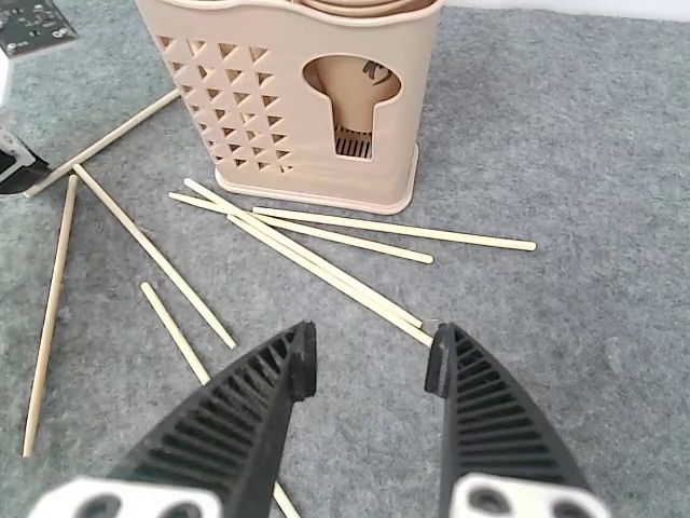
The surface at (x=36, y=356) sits 299 millimeters from the camera.
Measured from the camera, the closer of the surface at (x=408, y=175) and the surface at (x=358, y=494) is the surface at (x=358, y=494).
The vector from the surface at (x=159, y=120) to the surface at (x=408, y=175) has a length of 206 millimeters.
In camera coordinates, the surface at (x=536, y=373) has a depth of 292 millimeters.
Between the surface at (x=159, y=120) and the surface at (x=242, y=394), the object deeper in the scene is the surface at (x=159, y=120).
